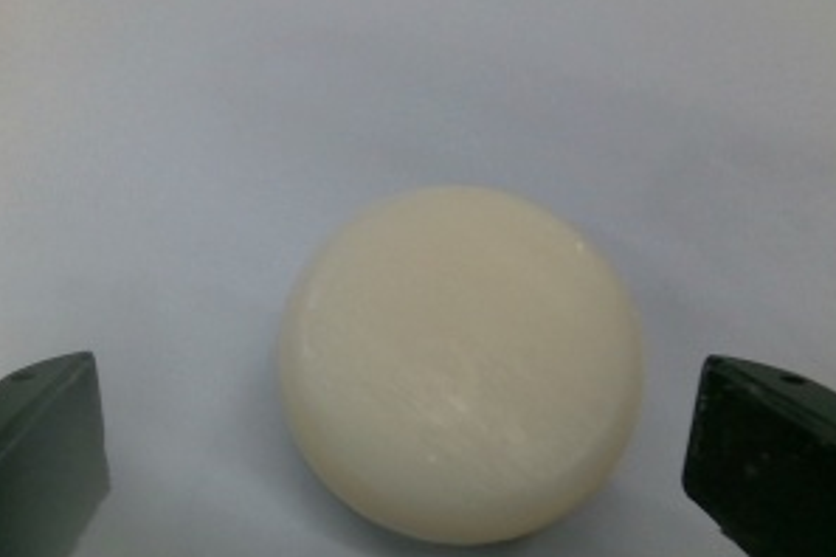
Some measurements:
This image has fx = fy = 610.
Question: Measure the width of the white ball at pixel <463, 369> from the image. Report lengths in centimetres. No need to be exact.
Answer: around 6 cm

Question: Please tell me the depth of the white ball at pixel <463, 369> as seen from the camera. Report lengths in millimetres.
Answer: around 102 mm

